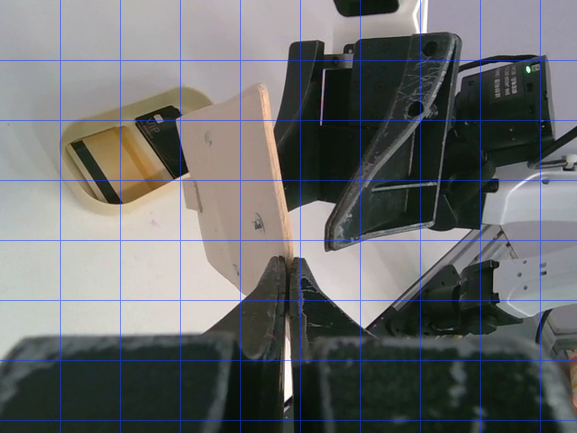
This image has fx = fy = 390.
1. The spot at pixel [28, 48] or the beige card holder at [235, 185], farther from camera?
the spot at pixel [28, 48]
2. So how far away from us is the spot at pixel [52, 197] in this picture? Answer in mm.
around 398 mm
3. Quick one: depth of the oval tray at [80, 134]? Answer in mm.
around 422 mm
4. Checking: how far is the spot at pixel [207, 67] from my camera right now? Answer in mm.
around 551 mm
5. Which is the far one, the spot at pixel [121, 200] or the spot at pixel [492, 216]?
the spot at pixel [121, 200]
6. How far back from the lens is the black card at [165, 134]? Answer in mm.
around 475 mm
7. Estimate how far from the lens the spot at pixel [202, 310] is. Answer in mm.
around 441 mm
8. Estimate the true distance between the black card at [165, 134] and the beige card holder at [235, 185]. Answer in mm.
around 345 mm
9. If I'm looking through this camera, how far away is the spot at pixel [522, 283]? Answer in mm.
around 458 mm
